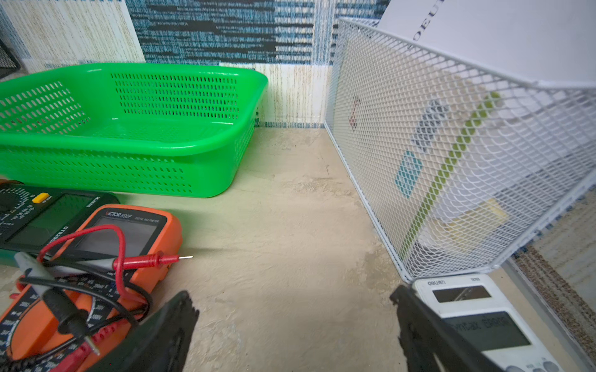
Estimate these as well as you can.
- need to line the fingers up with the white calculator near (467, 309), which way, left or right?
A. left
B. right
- B
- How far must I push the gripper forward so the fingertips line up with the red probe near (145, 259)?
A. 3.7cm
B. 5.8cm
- B
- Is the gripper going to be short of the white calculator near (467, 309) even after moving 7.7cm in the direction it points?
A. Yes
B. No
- B
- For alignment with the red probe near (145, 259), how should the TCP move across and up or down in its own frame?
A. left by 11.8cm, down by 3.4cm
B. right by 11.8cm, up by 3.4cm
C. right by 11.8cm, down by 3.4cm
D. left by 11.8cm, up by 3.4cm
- A
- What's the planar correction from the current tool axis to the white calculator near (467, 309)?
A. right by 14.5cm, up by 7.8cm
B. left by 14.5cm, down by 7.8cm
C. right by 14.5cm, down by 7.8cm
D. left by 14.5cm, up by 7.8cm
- C
